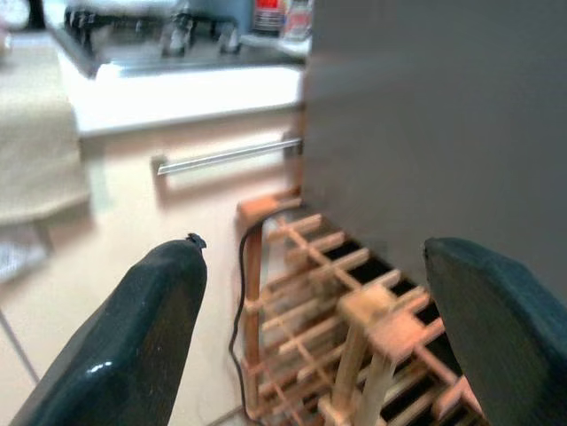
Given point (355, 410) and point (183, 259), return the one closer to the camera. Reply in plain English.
Point (183, 259) is in front.
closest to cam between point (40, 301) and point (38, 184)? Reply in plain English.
That's point (38, 184).
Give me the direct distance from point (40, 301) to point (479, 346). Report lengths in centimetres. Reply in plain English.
About 46.5 centimeters, straight-line.
